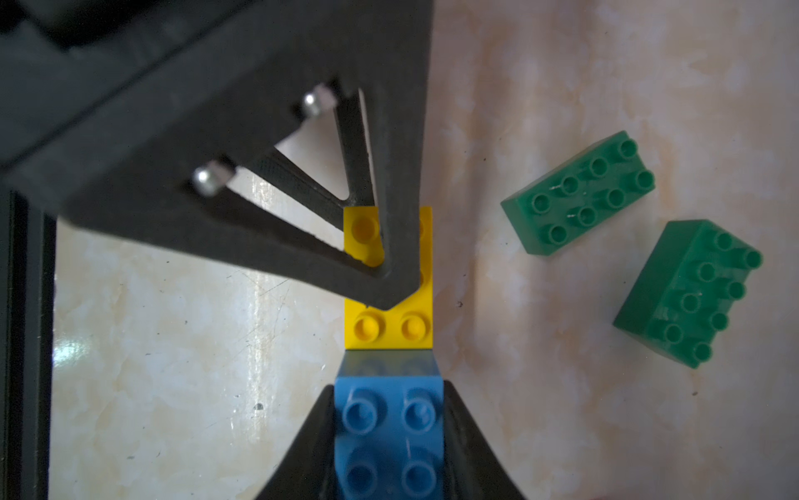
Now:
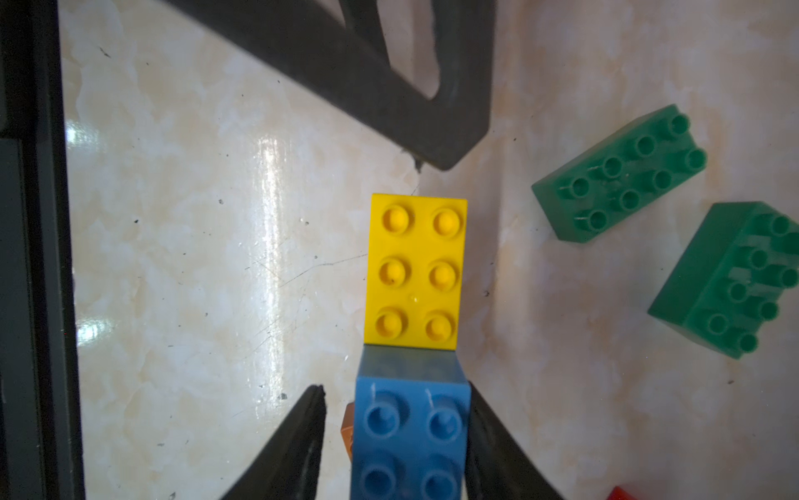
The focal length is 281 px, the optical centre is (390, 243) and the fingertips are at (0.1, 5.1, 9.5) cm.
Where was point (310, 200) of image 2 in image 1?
[291, 214]
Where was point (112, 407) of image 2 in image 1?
[84, 418]
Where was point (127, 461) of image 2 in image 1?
[94, 475]
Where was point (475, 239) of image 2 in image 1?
[448, 251]
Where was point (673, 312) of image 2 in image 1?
[634, 322]
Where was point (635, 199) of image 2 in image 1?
[592, 215]
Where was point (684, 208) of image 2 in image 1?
[642, 225]
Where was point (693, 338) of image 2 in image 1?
[654, 349]
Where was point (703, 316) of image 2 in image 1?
[660, 326]
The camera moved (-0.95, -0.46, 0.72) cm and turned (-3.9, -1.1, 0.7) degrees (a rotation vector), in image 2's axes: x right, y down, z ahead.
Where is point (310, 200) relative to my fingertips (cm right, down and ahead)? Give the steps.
Match in image 1: (291, 214)
Lens distortion: small
Corrected for the turn = (291, 214) rotated by (3.9, 1.1, -0.7) degrees = (296, 196)
Parallax in x = 296 - 310 = -14 px
Pixels from centre = 296 - 390 = -94 px
Depth = (focal length · move right - pixels from centre · move ahead) / parallax = (281 · (-0.95) - (-94) · 0.72) / (-14) = (-266.95 - (-67.68)) / (-14) = -199.27 / (-14) = 14.2 cm
Right of the camera ≈ -4.1 cm
Down from the camera ≈ -2.0 cm
From the fingertips = (right, down, depth) - fingertips = (-4.1, -2.0, 14.2) - (0.1, 5.1, 9.5) = (-4.2, -7.1, 4.7) cm
Between the fingers? no
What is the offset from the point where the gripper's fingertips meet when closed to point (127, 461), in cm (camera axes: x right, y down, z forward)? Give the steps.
Match in image 1: (94, 475)
Lens distortion: small
Corrected for the turn = (94, 475) rotated by (3.9, 1.1, -0.7) degrees = (122, 444)
Parallax in y = 444 - 461 = -17 px
Pixels from centre = 444 - 243 = 201 px
Depth = (focal length · move down - pixels from centre · move ahead) / parallax = (281 · (-0.46) - 201 · 0.72) / (-17) = (-129.26 - 144.72) / (-17) = -273.98 / (-17) = 16.1 cm
Right of the camera ≈ -15.2 cm
Down from the camera ≈ 11.7 cm
From the fingertips = (right, down, depth) - fingertips = (-15.2, 11.7, 16.1) - (0.1, 5.1, 9.5) = (-15.3, 6.6, 6.6) cm
Between the fingers? no
